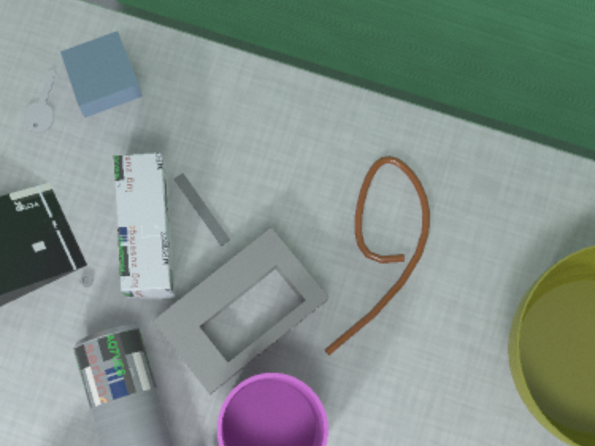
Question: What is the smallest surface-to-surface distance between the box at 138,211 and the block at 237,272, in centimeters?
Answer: 0.6

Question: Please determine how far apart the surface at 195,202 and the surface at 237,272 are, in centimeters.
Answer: 7.2

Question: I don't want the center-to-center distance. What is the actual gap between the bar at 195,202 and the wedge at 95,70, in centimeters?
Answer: 7.4

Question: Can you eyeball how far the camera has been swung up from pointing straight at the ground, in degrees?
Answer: 10

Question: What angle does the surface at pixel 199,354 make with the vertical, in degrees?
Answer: 90

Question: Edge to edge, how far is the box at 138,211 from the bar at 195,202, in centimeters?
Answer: 0.5

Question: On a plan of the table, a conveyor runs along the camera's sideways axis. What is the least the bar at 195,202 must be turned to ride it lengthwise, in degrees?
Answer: 54

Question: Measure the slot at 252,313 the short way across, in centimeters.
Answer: 3.6

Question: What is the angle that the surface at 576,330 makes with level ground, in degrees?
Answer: 0

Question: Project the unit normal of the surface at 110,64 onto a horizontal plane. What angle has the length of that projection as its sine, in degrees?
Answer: 29

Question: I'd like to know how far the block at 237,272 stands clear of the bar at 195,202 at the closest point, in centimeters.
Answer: 1.5

